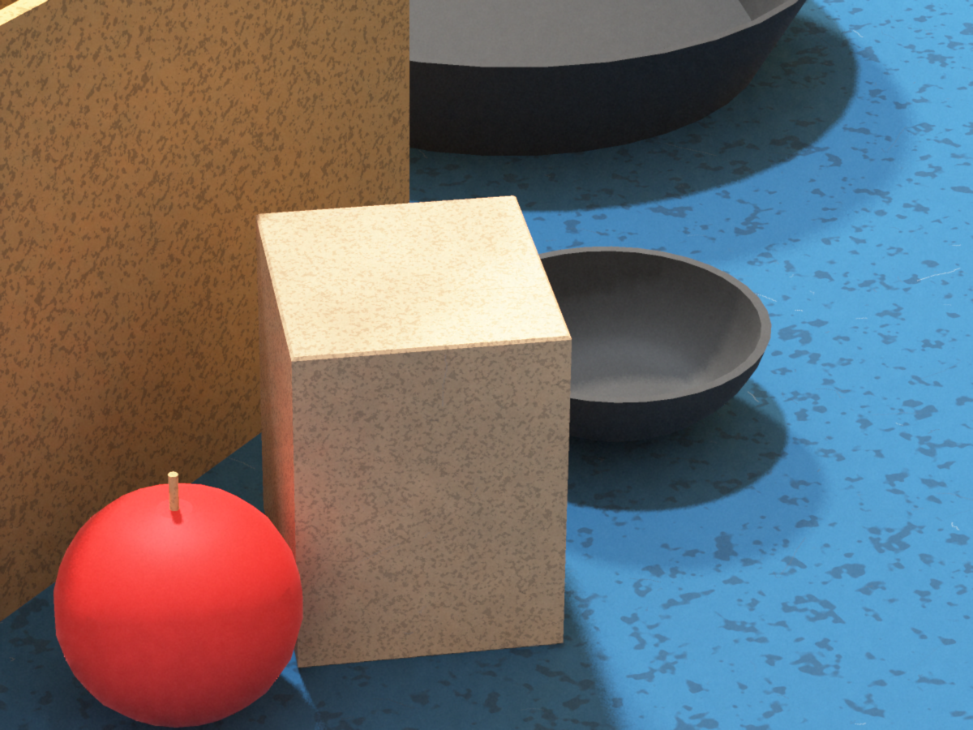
### Calculate the distance from the bowl located at 652,339 to the box located at 414,427. Answer in metres.
About 0.186m.

### Camera-to-bowl located at 652,339 range (metres)?
Approximately 1.013m.

### Which one is closer to the lens, the spot at pixel 74,283 or the spot at pixel 570,53, in this image?
the spot at pixel 74,283

### The spot at pixel 593,115 vs the spot at pixel 186,617: how much deeper into the scene is the first (metres)?
Something like 0.303m.

